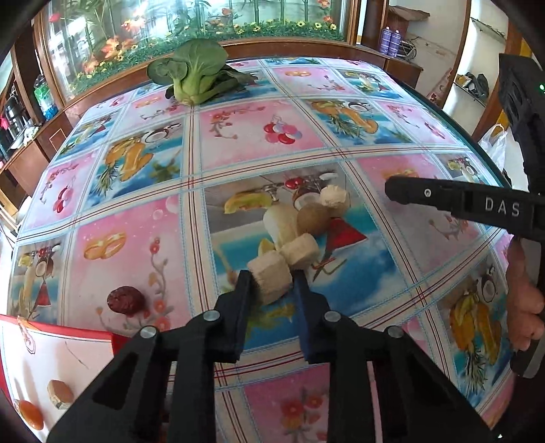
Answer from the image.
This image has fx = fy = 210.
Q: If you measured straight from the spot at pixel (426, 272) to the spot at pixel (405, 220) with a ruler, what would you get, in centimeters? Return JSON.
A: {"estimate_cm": 4.8}
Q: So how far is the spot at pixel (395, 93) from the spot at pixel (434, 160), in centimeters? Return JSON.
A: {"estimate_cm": 24.3}
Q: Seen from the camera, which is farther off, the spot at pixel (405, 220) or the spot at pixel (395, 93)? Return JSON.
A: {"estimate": "spot at pixel (395, 93)"}
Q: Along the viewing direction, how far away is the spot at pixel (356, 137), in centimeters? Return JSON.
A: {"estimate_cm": 20.9}
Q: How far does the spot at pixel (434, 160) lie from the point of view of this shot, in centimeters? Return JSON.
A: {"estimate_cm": 20.1}
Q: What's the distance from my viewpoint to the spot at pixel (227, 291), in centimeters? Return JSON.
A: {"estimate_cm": 12.1}
